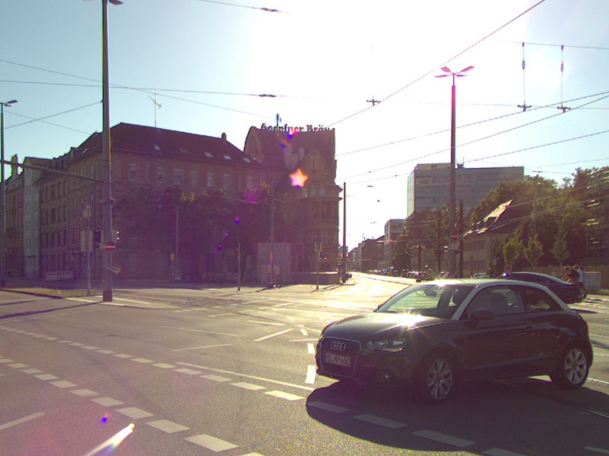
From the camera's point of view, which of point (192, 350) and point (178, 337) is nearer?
point (192, 350)

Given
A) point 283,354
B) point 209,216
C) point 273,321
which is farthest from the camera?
point 209,216

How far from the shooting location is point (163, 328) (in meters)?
14.0

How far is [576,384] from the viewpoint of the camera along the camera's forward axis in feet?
27.3

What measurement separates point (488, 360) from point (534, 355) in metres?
0.82

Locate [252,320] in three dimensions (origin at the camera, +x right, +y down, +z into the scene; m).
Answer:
(-1.49, 2.54, 16.65)

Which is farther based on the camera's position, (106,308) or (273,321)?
(106,308)

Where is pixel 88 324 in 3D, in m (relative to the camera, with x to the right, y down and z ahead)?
(-5.72, 2.47, 14.84)

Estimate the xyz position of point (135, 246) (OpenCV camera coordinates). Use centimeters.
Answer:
(-2070, 206, 6979)

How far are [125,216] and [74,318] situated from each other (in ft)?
165

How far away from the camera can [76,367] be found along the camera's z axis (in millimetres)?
8348

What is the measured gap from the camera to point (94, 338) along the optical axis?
39.3ft

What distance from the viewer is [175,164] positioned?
74613 millimetres

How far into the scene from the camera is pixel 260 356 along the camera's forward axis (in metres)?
9.83

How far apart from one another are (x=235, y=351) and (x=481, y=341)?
438 cm

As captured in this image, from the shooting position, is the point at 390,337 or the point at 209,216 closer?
the point at 390,337

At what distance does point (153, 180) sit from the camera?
72246mm

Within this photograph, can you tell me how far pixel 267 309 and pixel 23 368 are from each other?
42.3 ft

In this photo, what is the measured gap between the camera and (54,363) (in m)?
8.82

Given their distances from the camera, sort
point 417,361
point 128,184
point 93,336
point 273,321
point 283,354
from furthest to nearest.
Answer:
point 128,184 → point 273,321 → point 93,336 → point 283,354 → point 417,361

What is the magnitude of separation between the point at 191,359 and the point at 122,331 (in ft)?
15.2

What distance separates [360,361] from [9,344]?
779cm

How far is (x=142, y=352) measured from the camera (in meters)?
10.1
